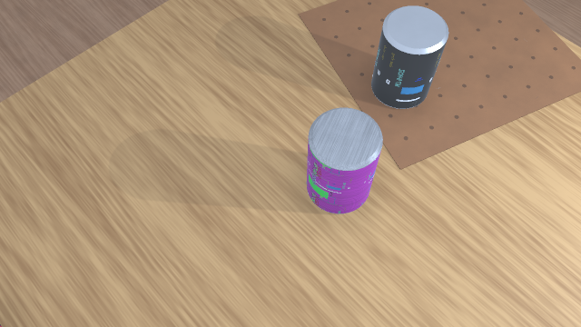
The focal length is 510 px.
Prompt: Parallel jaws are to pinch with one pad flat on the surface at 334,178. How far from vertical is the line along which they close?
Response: 90°

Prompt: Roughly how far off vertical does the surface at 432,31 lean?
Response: 90°

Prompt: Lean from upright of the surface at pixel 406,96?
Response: 0°

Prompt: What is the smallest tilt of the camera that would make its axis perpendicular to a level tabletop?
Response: 30°

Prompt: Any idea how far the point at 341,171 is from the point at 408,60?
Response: 16.7 centimeters

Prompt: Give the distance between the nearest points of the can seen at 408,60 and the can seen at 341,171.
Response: 9.4 centimeters

